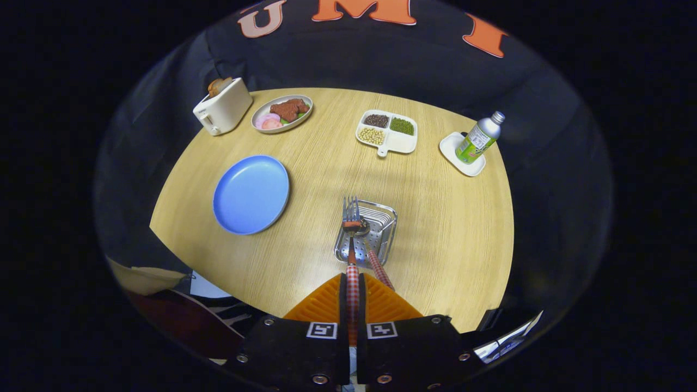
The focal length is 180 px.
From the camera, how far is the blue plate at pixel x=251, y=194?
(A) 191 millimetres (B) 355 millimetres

B

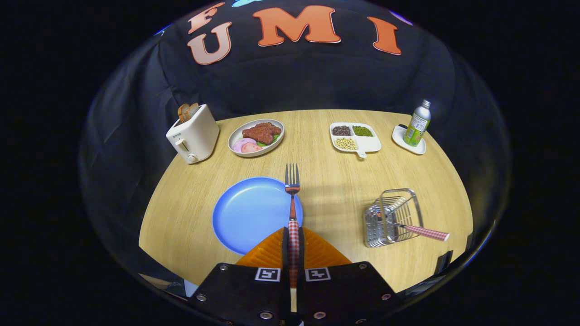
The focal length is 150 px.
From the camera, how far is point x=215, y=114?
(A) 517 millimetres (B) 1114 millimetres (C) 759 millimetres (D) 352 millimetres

C

